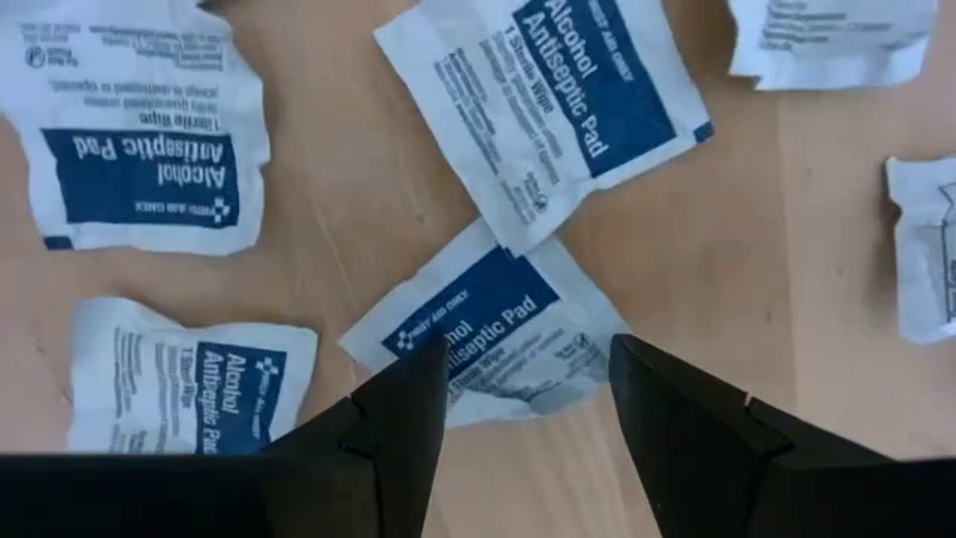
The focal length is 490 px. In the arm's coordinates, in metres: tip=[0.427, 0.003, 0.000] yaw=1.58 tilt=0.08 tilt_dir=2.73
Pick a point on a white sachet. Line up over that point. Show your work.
White sachet: pixel (526, 320)
Where the gripper would land: (525, 351)
Error right in the picture ≈ 0.000 m
Error up in the picture ≈ 0.008 m
Picture right, in the arm's axes = (cos(yaw), sin(yaw)) = (cos(1.58), sin(1.58)) = (-0.009, 1.000)
Picture up, in the arm's axes = (-sin(yaw), cos(yaw)) = (-1.000, -0.009)
Move = error right * picture right + error up * picture up = 0.000 * (-0.009, 1.000) + 0.008 * (-1.000, -0.009) = (-0.008, 0.000) m
New position = tip + move = (0.427, 0.003) + (-0.008, 0.000) = (0.419, 0.003) m
Distance to move = sqrt((-0.008)^2 + 0.000^2) = 0.008 m
Lined up before the move (within 0.02 m)? 0.008 < 0.02, so yes
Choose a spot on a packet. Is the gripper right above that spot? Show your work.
Packet: pixel (184, 390)
Where the gripper would land: (525, 351)
Error right in the picture ≈ -0.077 m
Error up in the picture ≈ -0.007 m
Picture right, in the arm's axes = (cos(yaw), sin(yaw)) = (cos(1.58), sin(1.58)) = (-0.009, 1.000)
Picture up, in the arm's axes = (-sin(yaw), cos(yaw)) = (-1.000, -0.009)
Move = error right * picture right + error up * picture up = -0.077 * (-0.009, 1.000) + (-0.007) * (-1.000, -0.009) = (0.008, -0.077) m
New position = tip + move = (0.427, 0.003) + (0.008, -0.077) = (0.435, -0.074) m
Distance to move = sqrt(0.008^2 + (-0.077)^2) = 0.077 m
Lined up (within 0.02 m)? 0.077 >= 0.02, so no
